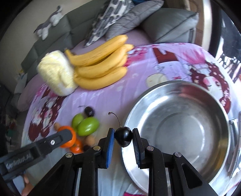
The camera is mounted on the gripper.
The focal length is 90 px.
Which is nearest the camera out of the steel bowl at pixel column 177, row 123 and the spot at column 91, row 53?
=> The steel bowl at pixel column 177, row 123
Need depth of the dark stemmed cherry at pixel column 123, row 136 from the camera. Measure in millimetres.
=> 112 mm
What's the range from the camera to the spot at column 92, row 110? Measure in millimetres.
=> 217 mm
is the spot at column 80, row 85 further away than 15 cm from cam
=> Yes
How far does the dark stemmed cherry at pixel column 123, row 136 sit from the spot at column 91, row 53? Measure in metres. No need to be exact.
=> 0.22 m
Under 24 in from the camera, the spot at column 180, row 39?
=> Yes
